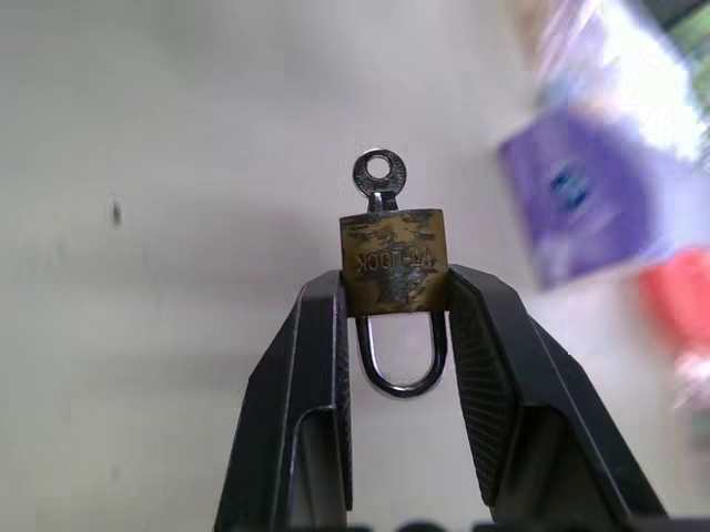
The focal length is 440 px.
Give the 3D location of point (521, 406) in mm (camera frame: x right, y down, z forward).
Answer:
(24, 20, 60)

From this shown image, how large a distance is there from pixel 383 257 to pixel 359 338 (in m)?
0.020

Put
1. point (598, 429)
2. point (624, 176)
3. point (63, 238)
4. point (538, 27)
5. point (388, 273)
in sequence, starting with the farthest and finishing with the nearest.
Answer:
1. point (538, 27)
2. point (624, 176)
3. point (63, 238)
4. point (388, 273)
5. point (598, 429)

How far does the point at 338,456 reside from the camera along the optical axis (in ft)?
0.209

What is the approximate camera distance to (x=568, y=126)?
272mm

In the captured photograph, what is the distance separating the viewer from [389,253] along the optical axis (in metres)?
0.096

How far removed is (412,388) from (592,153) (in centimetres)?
22.7

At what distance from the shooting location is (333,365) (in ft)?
0.218

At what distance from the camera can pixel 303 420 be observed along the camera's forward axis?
0.198 feet

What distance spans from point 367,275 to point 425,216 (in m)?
0.019

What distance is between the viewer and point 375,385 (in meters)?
0.100

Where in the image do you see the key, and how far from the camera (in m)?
(381, 174), 0.110 m

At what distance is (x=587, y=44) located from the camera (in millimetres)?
411

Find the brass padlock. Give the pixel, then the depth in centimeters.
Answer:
(394,256), 9.6 centimeters

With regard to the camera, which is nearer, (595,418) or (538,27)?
(595,418)

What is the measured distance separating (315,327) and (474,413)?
0.032 metres

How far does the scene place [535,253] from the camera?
0.294m

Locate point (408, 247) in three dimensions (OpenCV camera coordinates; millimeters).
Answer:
(13, -4, 96)

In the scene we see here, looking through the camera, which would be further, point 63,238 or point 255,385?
point 63,238
